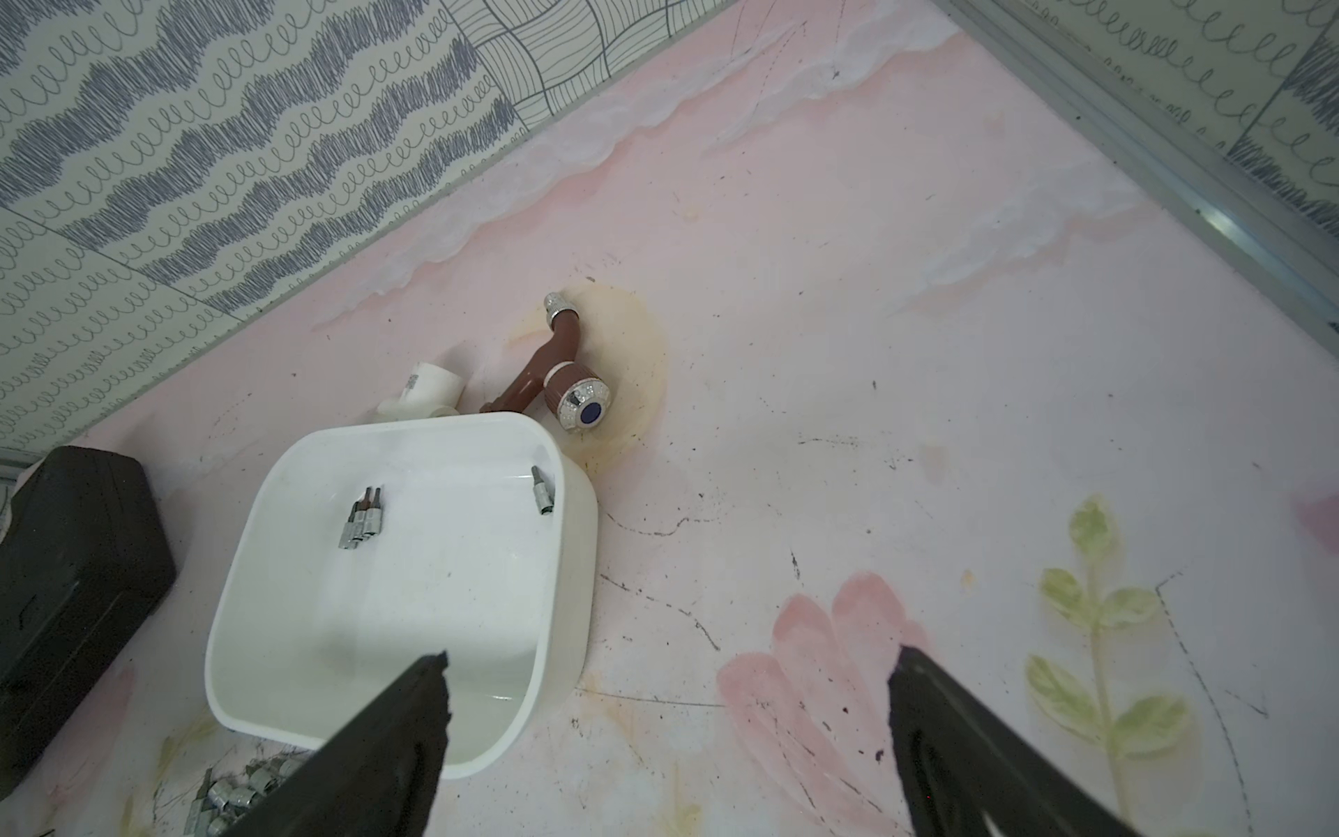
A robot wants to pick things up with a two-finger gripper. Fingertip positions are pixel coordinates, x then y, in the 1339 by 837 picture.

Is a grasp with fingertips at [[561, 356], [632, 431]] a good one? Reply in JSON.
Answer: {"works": true}

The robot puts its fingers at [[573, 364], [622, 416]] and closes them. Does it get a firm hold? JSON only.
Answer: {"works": true}

